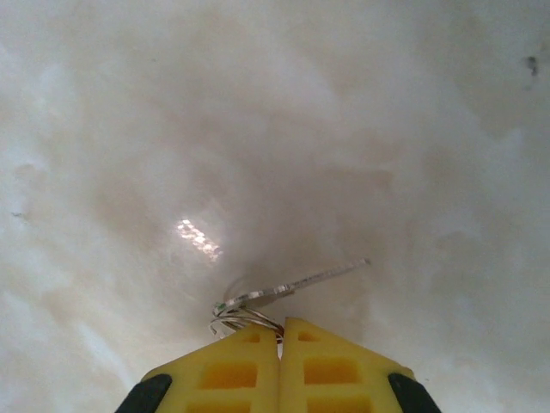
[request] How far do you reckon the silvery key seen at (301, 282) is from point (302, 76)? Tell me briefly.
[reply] Best guess: 0.054 m.
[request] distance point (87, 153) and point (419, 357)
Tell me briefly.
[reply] roughly 0.108 m
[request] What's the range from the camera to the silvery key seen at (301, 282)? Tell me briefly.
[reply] Approximately 0.093 m.
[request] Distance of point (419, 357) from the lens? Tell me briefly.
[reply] Looks like 0.095 m.
